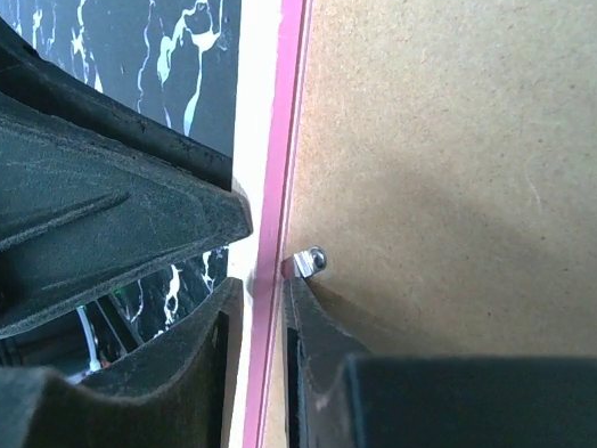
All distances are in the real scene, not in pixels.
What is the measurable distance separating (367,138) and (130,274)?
7.5 cm

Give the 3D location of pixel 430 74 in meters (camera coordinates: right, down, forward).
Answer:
(0.027, -0.030, 0.101)

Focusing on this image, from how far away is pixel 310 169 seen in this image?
13.4 cm

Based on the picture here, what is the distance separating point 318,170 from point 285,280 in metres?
0.037

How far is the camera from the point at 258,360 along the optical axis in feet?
0.560

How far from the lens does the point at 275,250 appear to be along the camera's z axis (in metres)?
0.153

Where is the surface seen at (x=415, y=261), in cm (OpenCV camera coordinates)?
(2.7, 0.9, 11.5)

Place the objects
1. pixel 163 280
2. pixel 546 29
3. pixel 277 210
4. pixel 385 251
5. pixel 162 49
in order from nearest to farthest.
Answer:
pixel 546 29
pixel 385 251
pixel 277 210
pixel 162 49
pixel 163 280

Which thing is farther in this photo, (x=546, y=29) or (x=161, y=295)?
(x=161, y=295)

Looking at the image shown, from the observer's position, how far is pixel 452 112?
0.324 ft

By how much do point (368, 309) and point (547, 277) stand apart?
0.049m

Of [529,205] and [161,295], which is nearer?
[529,205]

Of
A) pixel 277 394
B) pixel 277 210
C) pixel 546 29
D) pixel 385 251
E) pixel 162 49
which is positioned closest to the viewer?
pixel 546 29

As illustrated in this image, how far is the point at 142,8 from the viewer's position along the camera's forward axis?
0.698 feet

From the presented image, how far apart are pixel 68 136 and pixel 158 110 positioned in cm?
10.4

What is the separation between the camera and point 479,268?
10.2 centimetres

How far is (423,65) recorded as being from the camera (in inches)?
3.99

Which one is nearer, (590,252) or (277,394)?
(590,252)

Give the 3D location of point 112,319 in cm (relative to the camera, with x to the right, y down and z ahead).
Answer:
(-13.4, 6.9, 34.9)

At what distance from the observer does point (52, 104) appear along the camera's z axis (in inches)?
5.63

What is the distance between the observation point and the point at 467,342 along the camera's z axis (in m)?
0.109

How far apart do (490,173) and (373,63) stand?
36mm
